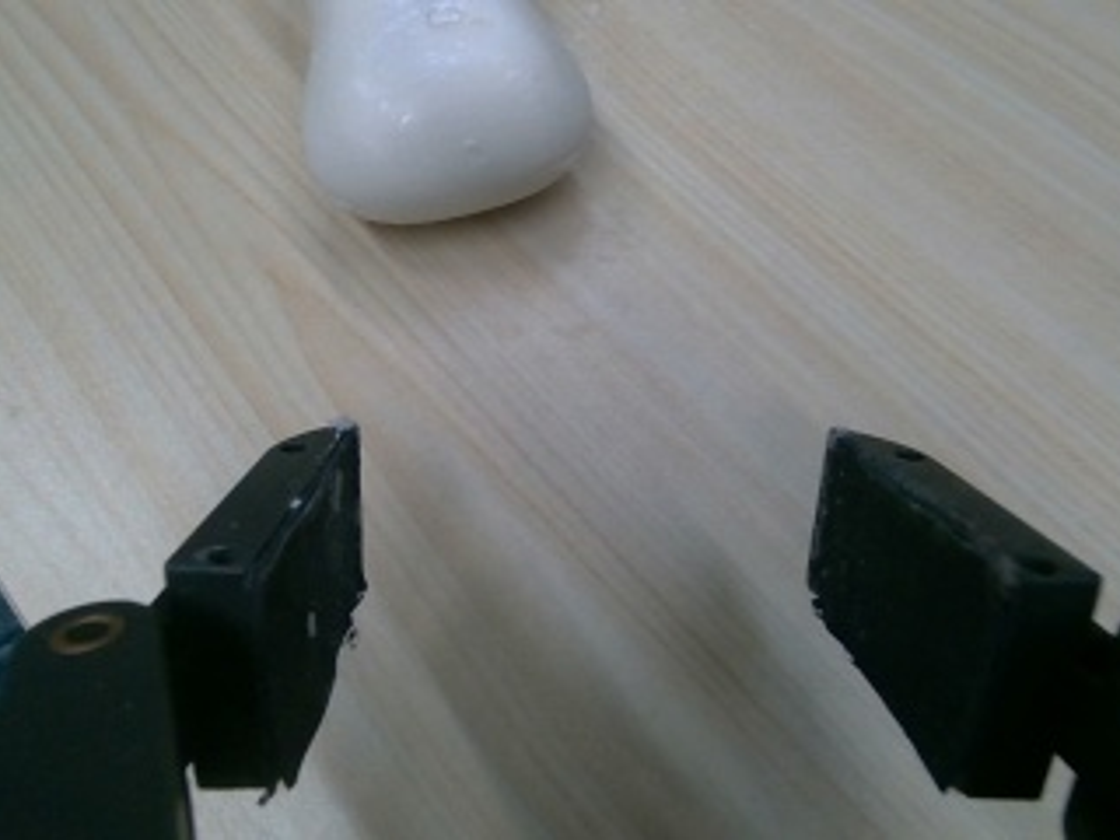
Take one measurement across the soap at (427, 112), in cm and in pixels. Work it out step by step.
Physical size ~ 5.1 cm
Opposite edges: (302, 112), (593, 112)
Size in the image = 593 - 302 = 291 px
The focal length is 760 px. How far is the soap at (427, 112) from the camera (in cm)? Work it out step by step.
Depth = focal length * physical size / size in the image = 760 * 5.1 / 291 = 13.3 cm
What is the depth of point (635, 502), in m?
0.131
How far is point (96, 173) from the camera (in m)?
0.155
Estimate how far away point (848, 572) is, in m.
0.089
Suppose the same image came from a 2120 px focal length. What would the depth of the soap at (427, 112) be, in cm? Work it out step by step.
Depth = focal length * physical size / size in the image = 2120 * 5.1 / 291 = 37.2 cm
